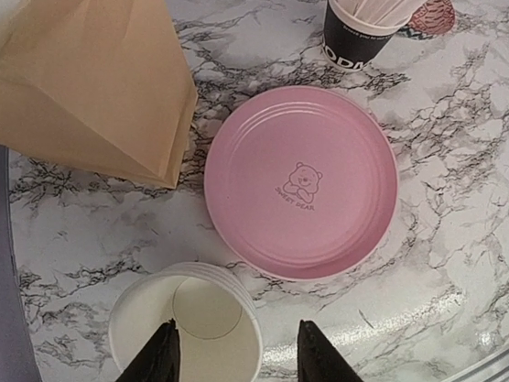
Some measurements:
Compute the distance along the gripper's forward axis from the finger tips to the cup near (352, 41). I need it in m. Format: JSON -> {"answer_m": 0.242}
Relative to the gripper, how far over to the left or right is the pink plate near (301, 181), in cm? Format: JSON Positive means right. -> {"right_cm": 6.7}
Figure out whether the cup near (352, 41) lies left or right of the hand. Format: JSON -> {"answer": "right"}
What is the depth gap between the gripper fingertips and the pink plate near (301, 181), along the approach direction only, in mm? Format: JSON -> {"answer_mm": 224}
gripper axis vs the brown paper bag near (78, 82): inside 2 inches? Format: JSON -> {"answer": false}
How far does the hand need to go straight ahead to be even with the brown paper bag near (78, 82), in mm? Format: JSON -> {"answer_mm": 68}
